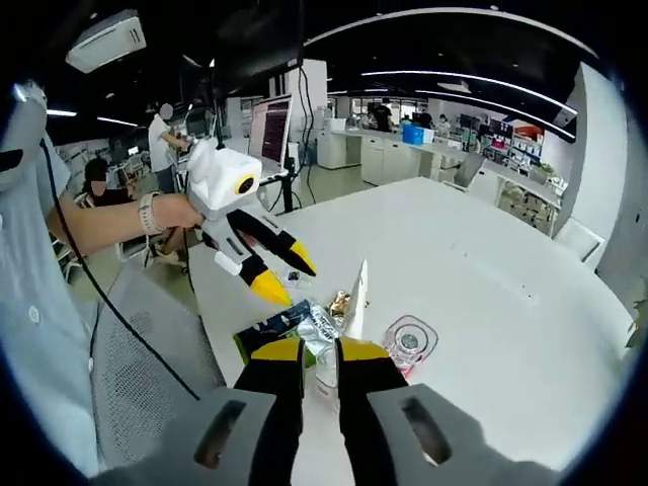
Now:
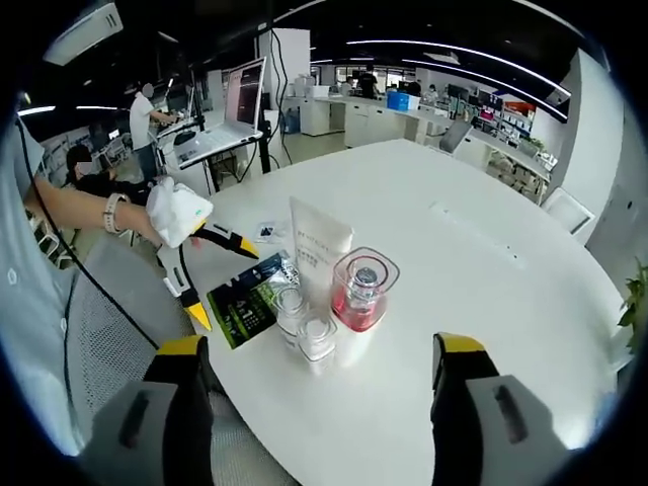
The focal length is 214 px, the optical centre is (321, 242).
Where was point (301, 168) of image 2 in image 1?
[326, 208]
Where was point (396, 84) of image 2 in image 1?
[409, 115]
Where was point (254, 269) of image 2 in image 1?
[283, 315]
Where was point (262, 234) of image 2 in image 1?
[290, 278]
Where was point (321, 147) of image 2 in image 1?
[339, 181]
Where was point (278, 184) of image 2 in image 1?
[304, 226]
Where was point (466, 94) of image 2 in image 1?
[477, 123]
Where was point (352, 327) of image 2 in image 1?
hidden
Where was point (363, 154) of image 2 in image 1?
[384, 194]
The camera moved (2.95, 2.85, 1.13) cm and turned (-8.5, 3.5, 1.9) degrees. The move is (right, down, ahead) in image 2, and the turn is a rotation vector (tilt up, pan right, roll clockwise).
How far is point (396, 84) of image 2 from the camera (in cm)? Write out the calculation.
Match in image 1: (409, 115)
Lens distortion: too large to triangulate
Estimated depth ≈ 409.2 cm
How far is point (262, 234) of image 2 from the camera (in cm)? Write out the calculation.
Match in image 1: (290, 278)
Lens distortion: small
Corrected for the turn = (290, 278) rotated by (8.5, -3.5, -1.9) degrees = (278, 247)
Disparity in x = 278 − 262 = 16 px
Pixels from centre = 278 − 321 = -43 px
Depth = (focal length × move right − pixels from centre × move ahead) / disparity = (214 × 2.95 − (-43) × 1.13) / 16 = (631.3 − (-48.59)) / 16 = 679.89 / 16 = 42.5 cm
